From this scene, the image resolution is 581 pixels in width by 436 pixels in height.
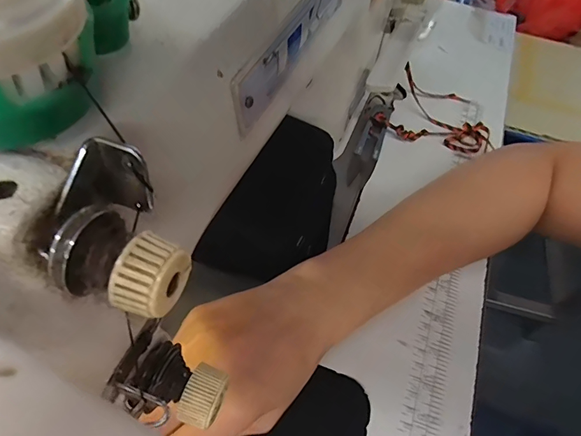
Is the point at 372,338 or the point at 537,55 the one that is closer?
the point at 372,338

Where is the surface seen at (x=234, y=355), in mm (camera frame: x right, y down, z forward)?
(-27, 67, 210)

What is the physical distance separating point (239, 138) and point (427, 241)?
181mm

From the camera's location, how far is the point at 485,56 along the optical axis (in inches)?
21.38

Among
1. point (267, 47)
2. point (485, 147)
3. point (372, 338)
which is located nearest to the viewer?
point (267, 47)

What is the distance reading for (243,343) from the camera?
8.54 inches

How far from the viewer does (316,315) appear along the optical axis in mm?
245

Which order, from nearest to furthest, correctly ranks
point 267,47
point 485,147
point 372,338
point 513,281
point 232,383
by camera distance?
point 267,47
point 232,383
point 372,338
point 485,147
point 513,281

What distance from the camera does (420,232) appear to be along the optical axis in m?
0.283

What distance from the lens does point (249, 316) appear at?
0.770ft

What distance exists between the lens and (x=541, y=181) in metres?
0.300

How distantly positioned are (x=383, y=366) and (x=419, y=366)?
25 mm

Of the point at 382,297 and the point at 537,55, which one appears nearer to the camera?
the point at 382,297

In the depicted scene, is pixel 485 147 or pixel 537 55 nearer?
pixel 485 147

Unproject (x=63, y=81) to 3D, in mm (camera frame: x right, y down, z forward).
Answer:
(-38, -23, 71)

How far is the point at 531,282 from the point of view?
3.162 feet

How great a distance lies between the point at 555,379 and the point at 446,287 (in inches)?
36.60

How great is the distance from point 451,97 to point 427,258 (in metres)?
0.235

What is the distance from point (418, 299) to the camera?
31.2 cm

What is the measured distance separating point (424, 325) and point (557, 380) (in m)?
0.947

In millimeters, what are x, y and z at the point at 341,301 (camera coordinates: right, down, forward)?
(31, 50, 255)

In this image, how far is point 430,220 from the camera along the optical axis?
0.287 meters

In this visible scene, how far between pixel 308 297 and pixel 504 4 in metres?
0.859
